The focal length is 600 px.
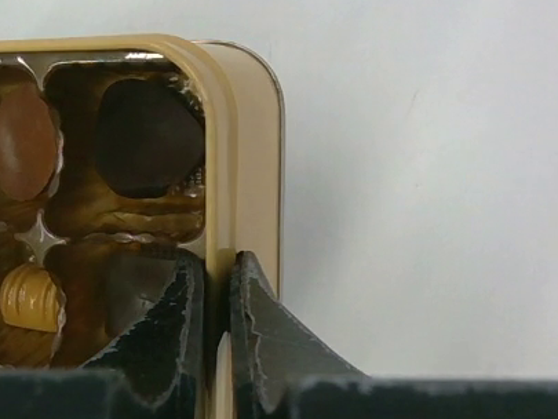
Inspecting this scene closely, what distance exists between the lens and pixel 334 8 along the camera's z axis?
1.163 feet

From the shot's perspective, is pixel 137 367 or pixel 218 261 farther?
pixel 218 261

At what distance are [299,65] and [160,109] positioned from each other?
0.191m

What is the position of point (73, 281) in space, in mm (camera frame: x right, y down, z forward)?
(-64, 23, 181)

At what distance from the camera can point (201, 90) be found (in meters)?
0.126

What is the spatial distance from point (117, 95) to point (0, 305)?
0.271ft

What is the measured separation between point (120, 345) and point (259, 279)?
0.039 m

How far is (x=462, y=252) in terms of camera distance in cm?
35.5

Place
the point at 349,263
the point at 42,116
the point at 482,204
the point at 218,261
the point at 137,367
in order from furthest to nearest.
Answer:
the point at 482,204, the point at 349,263, the point at 42,116, the point at 218,261, the point at 137,367

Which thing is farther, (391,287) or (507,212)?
(507,212)

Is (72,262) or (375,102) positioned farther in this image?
(375,102)

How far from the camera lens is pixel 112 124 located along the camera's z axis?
17.0 centimetres

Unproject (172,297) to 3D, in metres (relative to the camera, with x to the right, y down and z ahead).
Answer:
(-0.020, 0.016, 0.108)

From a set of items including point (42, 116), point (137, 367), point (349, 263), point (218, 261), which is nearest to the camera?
point (137, 367)

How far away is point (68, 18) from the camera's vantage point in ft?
1.034

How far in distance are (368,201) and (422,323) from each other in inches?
2.92

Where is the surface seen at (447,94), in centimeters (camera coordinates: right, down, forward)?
(10.0, -6.9, 36.6)

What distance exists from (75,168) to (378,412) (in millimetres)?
161

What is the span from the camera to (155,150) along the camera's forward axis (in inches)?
6.66

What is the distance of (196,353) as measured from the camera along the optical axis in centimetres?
8.4

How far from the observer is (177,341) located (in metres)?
0.088

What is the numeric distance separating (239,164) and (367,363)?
0.218 m

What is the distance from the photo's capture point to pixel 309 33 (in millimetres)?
349
